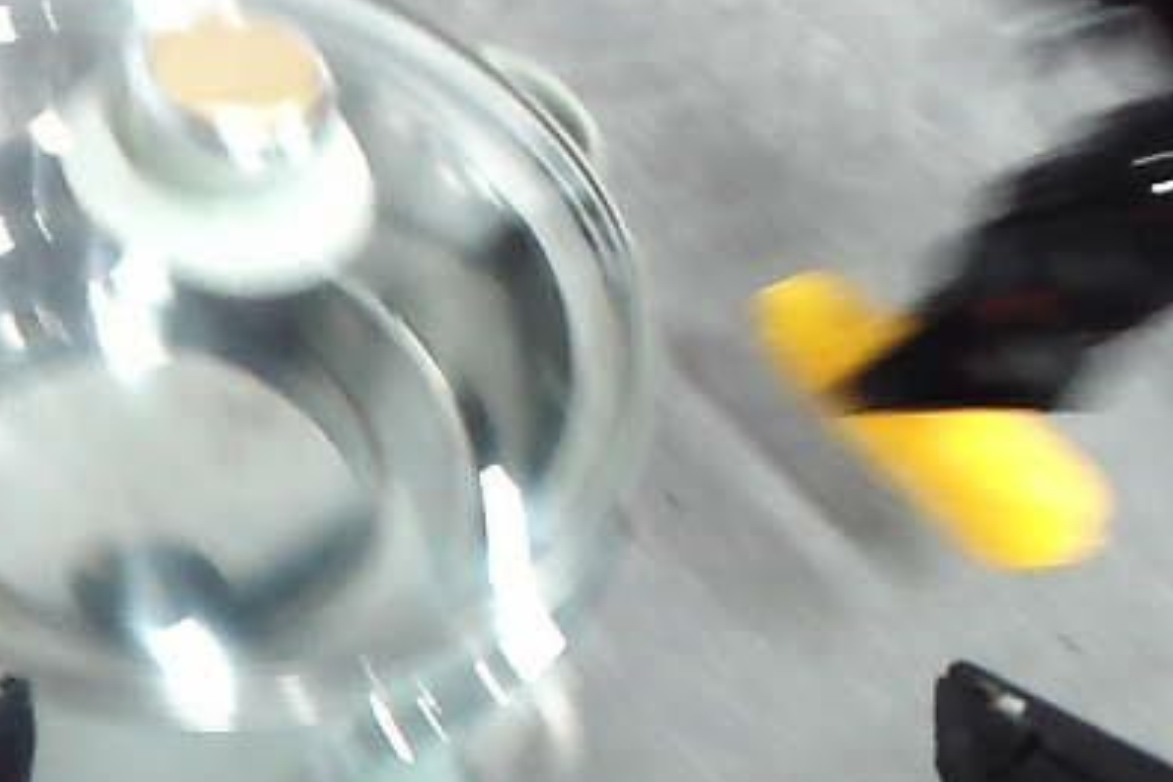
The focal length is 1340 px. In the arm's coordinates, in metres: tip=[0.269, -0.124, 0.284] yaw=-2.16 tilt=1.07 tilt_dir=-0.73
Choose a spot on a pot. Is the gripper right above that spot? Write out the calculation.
Pot: pixel (158, 765)
Where the gripper would land: below the picture
Offset right in the picture ≈ -0.033 m
Offset up in the picture ≈ 0.066 m
Picture right, in the arm's axes = (cos(yaw), sin(yaw)) = (cos(-2.16), sin(-2.16)) = (-0.556, -0.831)
Picture up, in the arm's axes = (-sin(yaw), cos(yaw)) = (0.831, -0.556)
Move = offset right × picture right + offset up × picture up = -0.033 × (-0.556, -0.831) + 0.066 × (0.831, -0.556) = (0.073, -0.009) m
Target = tip + move = (0.269, -0.124) + (0.073, -0.009) = (0.342, -0.133) m
Distance to move = √(0.073² + (-0.009)²) = 0.074 m
Lined up (within 0.02 m)? 0.074 ≥ 0.02, so no
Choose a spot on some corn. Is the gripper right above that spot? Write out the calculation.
Corn: pixel (943, 445)
Where the gripper would land: below the picture
Offset right in the picture ≈ 0.197 m
Offset up in the picture ≈ 0.216 m
Picture right, in the arm's axes = (cos(yaw), sin(yaw)) = (cos(-2.16), sin(-2.16)) = (-0.556, -0.831)
Picture up, in the arm's axes = (-sin(yaw), cos(yaw)) = (0.831, -0.556)
Move = offset right × picture right + offset up × picture up = 0.197 × (-0.556, -0.831) + 0.216 × (0.831, -0.556) = (0.070, -0.284) m
Target = tip + move = (0.269, -0.124) + (0.070, -0.284) = (0.339, -0.408) m
Distance to move = √(0.070² + (-0.284)²) = 0.292 m
Lined up (within 0.02 m)? 0.292 ≥ 0.02, so no
